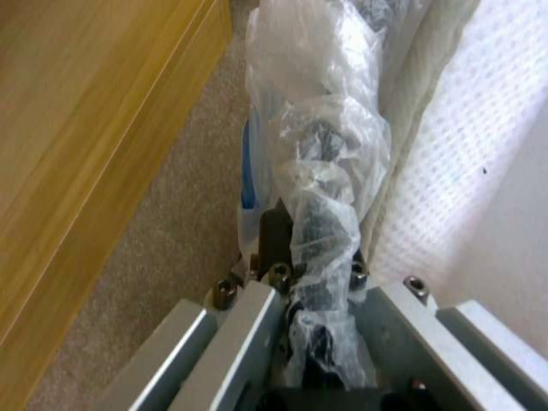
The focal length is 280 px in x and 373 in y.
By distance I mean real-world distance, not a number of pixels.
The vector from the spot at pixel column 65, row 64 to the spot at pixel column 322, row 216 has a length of 34.6 cm.
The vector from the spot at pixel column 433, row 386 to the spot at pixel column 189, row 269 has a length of 32.7 cm.
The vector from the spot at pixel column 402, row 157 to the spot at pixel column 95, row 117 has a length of 31.0 cm.
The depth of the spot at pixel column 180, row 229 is 36.9 cm.
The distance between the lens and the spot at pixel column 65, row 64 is 30.8 cm.
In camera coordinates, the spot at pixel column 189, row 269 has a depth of 36.0 cm.
